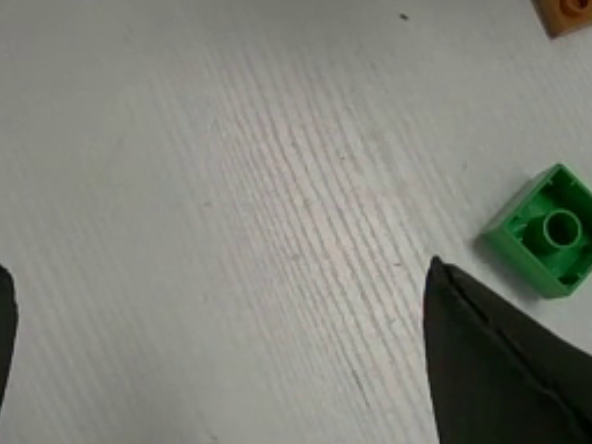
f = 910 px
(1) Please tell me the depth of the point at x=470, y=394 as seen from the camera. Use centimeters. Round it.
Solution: It's about 12 cm away.
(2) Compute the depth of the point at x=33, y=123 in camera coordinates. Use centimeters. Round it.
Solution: Somewhere near 30 cm.
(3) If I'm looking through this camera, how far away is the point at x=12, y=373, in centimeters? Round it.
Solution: Estimated at 29 cm.
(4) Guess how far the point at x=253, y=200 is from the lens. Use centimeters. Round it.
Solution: It's about 31 cm away.
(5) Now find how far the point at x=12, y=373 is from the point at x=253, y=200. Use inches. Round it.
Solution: Roughly 4 in.
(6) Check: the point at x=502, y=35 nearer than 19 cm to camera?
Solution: No
